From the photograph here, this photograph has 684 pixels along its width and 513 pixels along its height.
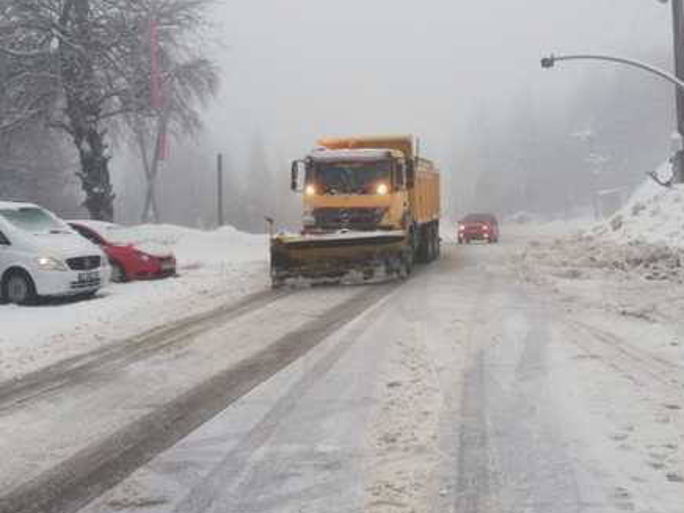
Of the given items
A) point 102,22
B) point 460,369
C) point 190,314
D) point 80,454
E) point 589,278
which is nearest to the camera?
point 80,454

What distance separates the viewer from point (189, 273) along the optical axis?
18875mm

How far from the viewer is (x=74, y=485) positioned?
16.1 feet

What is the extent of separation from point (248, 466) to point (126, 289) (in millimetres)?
11241

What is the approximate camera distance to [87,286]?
1419cm

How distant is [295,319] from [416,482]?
649 cm

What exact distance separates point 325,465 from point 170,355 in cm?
423

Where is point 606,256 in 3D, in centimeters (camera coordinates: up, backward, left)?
(1, -1770, -578)

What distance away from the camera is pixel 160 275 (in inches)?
695

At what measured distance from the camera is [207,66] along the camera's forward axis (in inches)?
1123

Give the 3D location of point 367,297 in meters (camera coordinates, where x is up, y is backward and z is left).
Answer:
(-0.67, -13.32, -0.43)

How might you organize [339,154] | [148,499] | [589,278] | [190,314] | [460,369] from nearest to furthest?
[148,499]
[460,369]
[190,314]
[589,278]
[339,154]

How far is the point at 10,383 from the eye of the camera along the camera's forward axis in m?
7.87

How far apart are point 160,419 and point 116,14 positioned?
2378 cm

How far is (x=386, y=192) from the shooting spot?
665 inches

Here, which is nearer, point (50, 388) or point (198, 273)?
point (50, 388)

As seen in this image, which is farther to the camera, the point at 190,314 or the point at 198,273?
the point at 198,273

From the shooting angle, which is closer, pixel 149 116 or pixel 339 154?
pixel 339 154

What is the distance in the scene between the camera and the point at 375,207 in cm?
1674

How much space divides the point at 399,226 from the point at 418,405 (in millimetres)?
10710

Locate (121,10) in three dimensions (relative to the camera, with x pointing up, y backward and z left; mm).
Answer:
(8478, -27149, 7588)

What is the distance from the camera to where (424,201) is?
67.4ft

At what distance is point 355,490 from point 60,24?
25840 millimetres
